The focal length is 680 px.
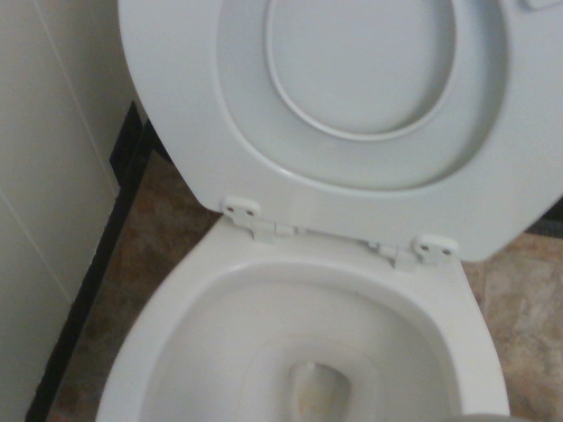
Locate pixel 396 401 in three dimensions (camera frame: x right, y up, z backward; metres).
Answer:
(0.128, -0.212, -0.762)

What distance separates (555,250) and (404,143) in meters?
0.666

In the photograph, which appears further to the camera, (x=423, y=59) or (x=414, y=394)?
(x=414, y=394)

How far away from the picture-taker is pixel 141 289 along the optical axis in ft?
3.691

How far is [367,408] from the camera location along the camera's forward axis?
82.2 cm

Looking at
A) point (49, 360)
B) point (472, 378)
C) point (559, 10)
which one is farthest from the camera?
point (49, 360)

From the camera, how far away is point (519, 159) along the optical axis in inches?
21.00

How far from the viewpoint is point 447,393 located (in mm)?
659

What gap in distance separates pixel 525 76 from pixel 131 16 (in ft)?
0.917

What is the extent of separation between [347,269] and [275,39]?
0.261 metres

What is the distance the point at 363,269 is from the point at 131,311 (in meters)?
0.547

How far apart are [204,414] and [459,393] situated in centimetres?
26.7

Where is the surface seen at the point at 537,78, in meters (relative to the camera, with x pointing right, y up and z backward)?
(0.177, 0.091, -0.481)

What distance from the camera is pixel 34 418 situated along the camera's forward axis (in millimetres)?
983

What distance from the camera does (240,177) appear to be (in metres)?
0.585

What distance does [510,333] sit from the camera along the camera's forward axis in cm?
101.9

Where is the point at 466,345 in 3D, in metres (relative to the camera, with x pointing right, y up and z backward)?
(0.173, -0.126, -0.645)

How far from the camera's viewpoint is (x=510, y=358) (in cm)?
99.6

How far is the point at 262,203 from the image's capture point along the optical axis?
0.606 metres

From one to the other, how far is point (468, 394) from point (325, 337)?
0.213 m

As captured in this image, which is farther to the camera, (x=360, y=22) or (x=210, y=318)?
(x=210, y=318)

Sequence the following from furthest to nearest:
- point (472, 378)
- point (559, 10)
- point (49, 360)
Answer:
point (49, 360) → point (472, 378) → point (559, 10)

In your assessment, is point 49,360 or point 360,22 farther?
point 49,360
